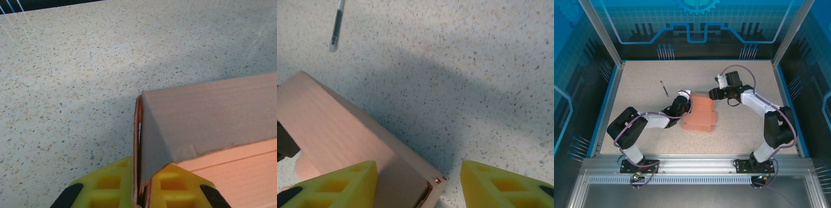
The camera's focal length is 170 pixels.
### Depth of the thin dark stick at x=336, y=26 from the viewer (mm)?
328 mm

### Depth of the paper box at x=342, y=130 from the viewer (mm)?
113 mm

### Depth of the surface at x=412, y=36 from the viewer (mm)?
262 mm

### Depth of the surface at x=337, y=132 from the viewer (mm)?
113 mm

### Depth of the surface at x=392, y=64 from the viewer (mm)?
264 mm

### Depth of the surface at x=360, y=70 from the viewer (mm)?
285 mm

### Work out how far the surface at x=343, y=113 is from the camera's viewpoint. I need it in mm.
119 mm

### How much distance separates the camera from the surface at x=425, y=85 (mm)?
235 mm

